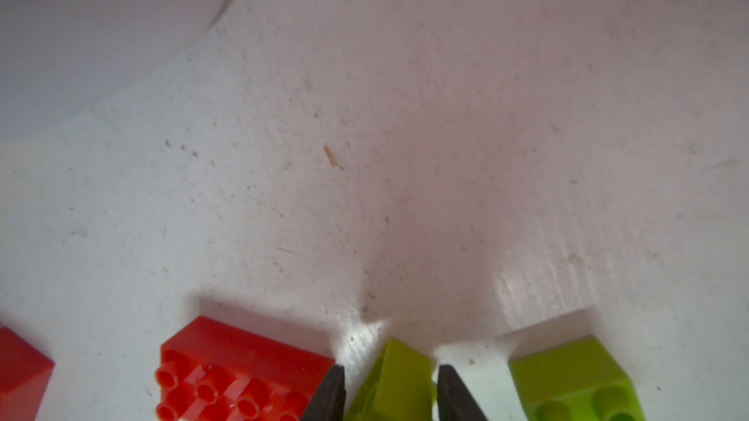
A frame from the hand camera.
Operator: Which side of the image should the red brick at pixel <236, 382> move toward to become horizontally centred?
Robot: right
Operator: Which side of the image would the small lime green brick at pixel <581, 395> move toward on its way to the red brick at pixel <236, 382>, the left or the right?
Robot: left
